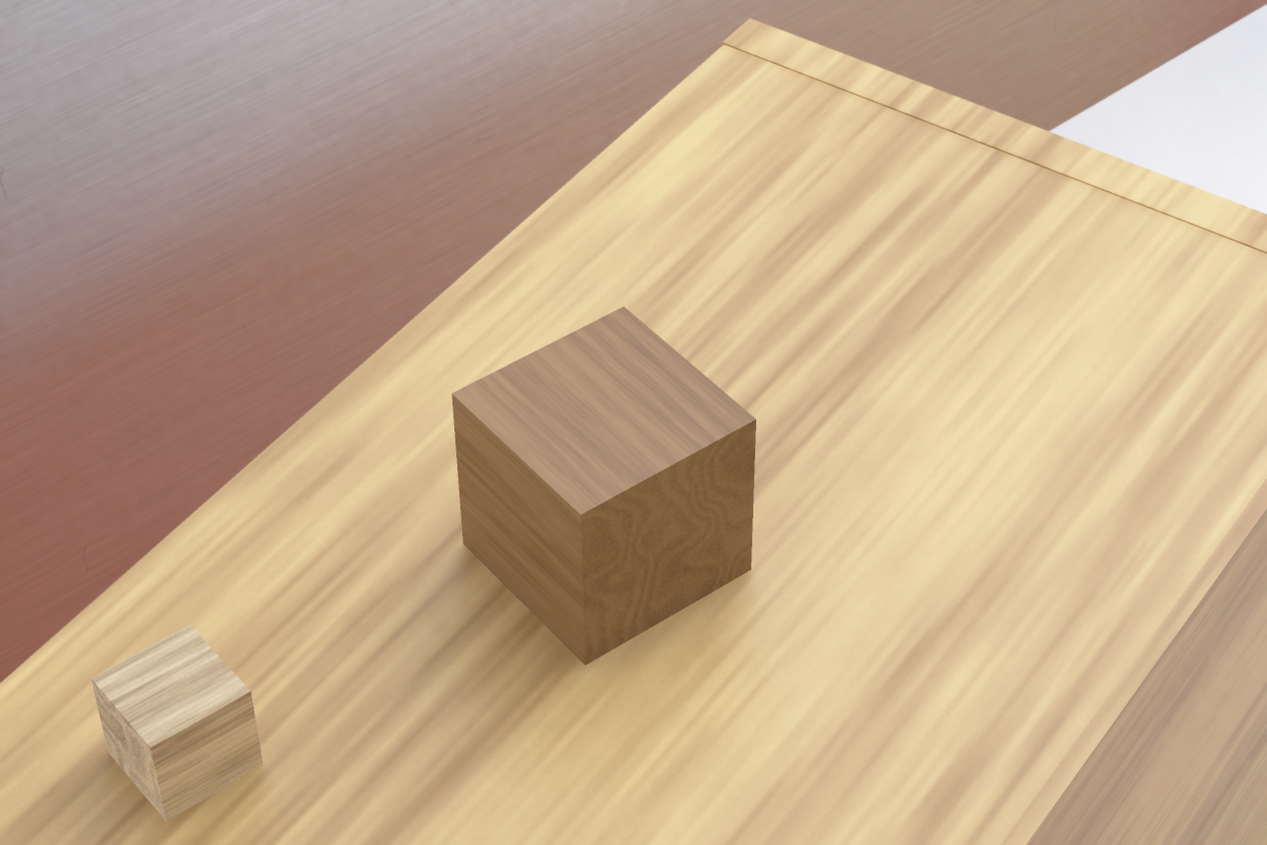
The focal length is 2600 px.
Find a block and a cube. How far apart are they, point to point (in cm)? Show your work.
Block: pixel (178, 721), depth ~ 50.0 cm
Cube: pixel (605, 482), depth ~ 51.5 cm
Gap across the image ~ 9.4 cm
Depth gap = 51.5 - 50.0 = 1.5 cm
Total distance = sqrt(gap across the image**2 + depth gap**2) = sqrt(9.4**2 + 1.5**2) = 9.5 cm
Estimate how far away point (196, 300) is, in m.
1.07
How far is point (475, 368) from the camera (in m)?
0.61
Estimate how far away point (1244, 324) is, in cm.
61.6
